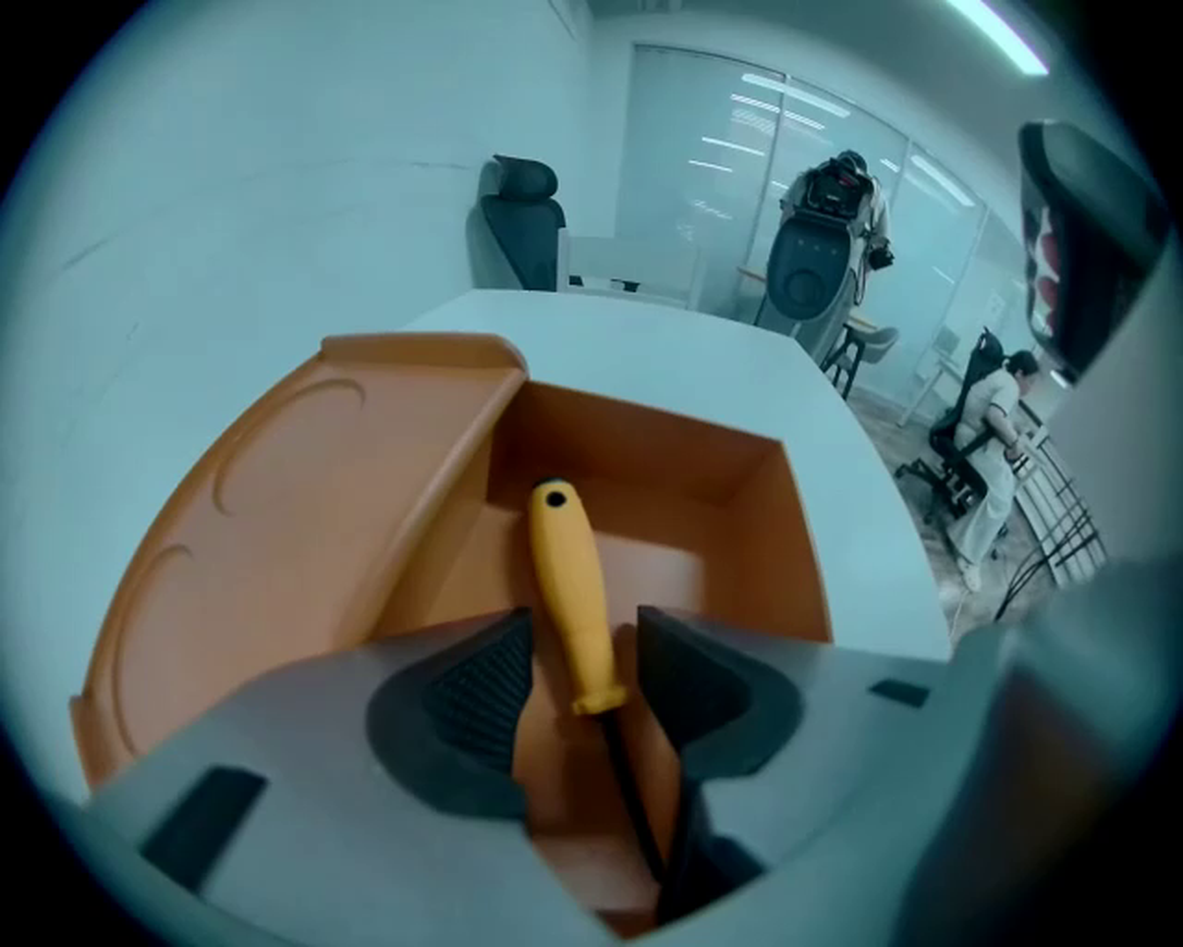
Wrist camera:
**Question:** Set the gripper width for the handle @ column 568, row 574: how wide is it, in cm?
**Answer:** 2.1 cm

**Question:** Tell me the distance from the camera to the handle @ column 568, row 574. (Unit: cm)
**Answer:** 9.7 cm

